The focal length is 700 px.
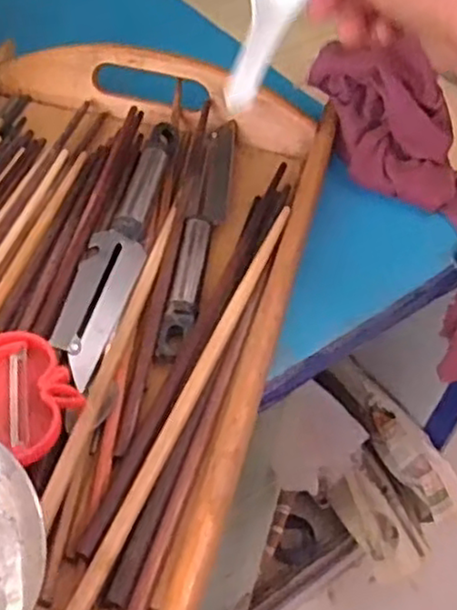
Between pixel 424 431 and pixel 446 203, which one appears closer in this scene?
pixel 446 203

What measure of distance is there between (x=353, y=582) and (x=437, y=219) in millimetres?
635

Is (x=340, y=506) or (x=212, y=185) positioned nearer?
(x=212, y=185)

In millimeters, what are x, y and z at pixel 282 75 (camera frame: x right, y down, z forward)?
(40, -171, 516)

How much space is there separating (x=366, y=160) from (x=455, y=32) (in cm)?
15.3

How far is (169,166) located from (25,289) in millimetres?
116

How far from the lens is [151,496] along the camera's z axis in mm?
295

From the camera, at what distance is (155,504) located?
0.295m

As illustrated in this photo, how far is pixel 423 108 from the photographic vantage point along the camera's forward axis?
0.443 meters

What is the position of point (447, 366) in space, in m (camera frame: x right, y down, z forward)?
(0.147, 0.041, 0.484)

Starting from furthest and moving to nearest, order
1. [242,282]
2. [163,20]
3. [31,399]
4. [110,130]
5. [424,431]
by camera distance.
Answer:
[424,431], [163,20], [110,130], [242,282], [31,399]

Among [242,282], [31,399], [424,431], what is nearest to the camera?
[31,399]

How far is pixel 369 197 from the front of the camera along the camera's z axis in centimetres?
44.2

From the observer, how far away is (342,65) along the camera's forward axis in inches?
17.31

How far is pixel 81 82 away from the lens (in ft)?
1.532

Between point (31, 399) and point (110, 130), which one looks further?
point (110, 130)

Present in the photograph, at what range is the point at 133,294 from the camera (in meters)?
0.358

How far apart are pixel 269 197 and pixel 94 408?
0.174 metres

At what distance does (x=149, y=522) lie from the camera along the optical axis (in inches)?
11.43

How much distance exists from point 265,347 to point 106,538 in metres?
0.112

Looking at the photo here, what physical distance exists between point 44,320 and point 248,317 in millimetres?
100

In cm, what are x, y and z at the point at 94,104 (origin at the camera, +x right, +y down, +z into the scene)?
(-9.1, -13.7, 46.8)

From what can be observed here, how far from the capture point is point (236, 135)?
45.9 centimetres
